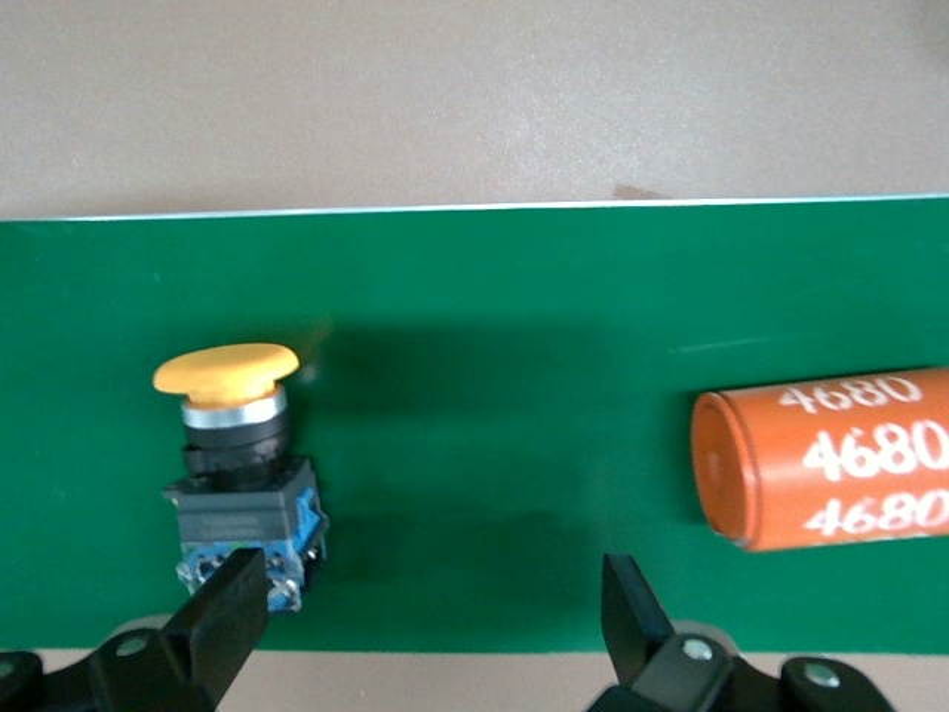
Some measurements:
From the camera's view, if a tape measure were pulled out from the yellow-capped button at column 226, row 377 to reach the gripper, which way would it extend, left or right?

right

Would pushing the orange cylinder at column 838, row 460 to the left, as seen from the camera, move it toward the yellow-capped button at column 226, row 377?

yes

